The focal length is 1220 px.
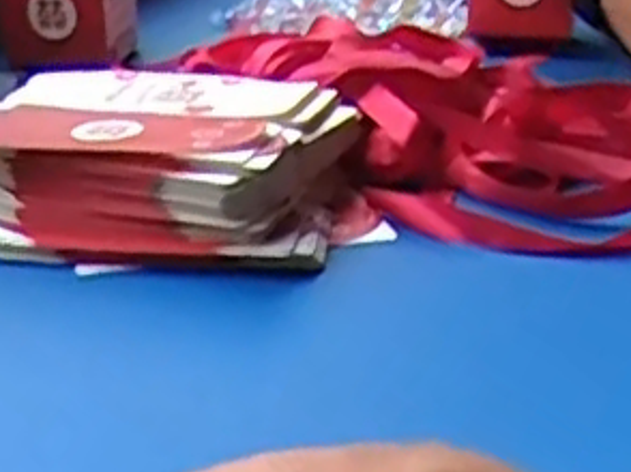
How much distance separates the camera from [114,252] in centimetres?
60.2

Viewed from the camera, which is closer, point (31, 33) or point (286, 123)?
point (286, 123)

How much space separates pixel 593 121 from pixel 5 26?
45.3 cm

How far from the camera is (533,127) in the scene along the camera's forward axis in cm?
73.1

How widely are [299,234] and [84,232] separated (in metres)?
0.108

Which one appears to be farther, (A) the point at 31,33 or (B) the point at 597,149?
(A) the point at 31,33

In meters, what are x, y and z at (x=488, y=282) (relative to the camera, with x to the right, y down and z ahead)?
(0.087, 0.023, 0.617)

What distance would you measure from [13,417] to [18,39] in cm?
40.2

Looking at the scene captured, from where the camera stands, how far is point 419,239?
63.8 cm

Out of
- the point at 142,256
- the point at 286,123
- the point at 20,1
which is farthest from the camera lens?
the point at 20,1

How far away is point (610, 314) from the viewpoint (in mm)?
593

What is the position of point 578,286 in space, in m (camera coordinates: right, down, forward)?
(0.129, 0.025, 0.605)

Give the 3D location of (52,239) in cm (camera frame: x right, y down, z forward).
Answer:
(-13.3, 0.2, 61.8)

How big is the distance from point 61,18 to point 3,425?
408 millimetres

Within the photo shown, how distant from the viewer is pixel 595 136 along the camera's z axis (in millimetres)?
719

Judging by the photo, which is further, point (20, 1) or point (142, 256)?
point (20, 1)

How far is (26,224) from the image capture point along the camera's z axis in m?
0.624

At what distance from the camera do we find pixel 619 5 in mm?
776

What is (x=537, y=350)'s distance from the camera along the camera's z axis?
0.607 metres

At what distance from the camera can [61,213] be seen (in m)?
0.617

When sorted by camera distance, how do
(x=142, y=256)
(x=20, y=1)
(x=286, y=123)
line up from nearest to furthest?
(x=142, y=256) → (x=286, y=123) → (x=20, y=1)

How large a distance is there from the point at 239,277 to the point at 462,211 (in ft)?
0.450

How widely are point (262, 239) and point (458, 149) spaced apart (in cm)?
16.6
